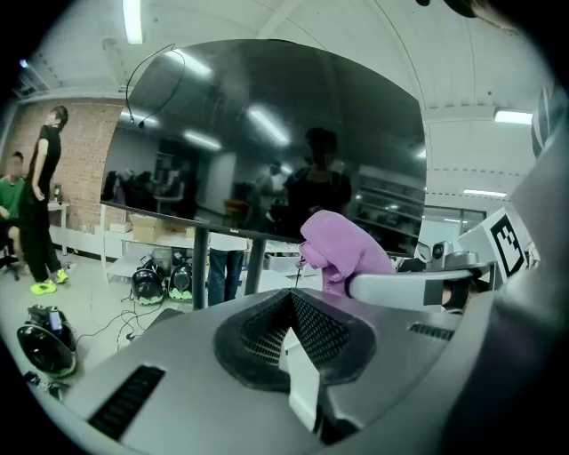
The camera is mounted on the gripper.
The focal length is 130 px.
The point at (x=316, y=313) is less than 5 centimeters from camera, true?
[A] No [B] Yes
[A] No
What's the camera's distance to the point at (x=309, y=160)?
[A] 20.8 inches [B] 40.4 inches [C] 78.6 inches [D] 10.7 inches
[D] 10.7 inches
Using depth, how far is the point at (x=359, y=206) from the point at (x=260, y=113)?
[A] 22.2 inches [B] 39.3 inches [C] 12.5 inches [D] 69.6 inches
[C] 12.5 inches
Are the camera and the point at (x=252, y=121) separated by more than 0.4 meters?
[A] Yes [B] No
[B] No
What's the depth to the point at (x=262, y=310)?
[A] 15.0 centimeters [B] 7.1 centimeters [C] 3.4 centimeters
[B] 7.1 centimeters
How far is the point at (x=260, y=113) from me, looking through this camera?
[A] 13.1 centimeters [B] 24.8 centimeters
[B] 24.8 centimeters
